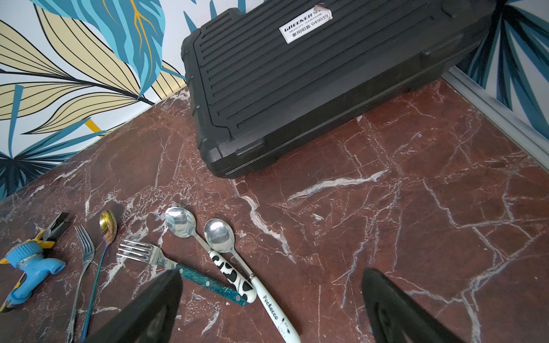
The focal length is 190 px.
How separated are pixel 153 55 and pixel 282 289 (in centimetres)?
46.9

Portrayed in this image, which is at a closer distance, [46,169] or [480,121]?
[480,121]

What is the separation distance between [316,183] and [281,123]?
0.09 metres

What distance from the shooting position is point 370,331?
0.19 meters

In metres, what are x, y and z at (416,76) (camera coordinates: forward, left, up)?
(0.230, -0.175, 0.103)

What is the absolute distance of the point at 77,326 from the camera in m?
0.30

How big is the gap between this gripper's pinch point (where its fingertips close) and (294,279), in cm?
15.7

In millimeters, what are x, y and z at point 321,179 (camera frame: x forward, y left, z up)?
(263, -70, -14)

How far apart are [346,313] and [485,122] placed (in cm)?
26.0

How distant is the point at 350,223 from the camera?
0.764ft

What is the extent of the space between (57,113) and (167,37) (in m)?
0.30

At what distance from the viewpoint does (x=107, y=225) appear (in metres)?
0.33

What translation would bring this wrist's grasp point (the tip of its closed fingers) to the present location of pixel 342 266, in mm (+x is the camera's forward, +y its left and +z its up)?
(125, -82, -54)

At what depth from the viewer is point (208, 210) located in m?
0.30

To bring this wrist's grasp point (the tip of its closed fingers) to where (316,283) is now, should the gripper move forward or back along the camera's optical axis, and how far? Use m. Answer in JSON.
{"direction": "forward", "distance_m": 0.127}

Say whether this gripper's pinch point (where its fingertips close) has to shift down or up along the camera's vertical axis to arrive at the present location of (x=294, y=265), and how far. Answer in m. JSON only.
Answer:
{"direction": "down", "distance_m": 0.061}

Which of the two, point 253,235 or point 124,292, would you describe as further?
point 124,292

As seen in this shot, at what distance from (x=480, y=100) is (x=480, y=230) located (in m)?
0.16

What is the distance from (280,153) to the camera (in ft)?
0.87

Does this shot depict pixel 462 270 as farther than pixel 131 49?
No

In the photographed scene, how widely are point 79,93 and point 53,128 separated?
11.9cm

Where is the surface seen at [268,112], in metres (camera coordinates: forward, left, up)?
(0.234, 0.001, 0.063)

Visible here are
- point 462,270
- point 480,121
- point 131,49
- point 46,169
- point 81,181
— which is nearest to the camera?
point 462,270

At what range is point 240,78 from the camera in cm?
26.9

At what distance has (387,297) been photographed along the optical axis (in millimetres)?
75

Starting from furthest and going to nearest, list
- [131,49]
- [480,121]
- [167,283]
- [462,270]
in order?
[131,49], [480,121], [462,270], [167,283]

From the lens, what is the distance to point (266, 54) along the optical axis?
270mm
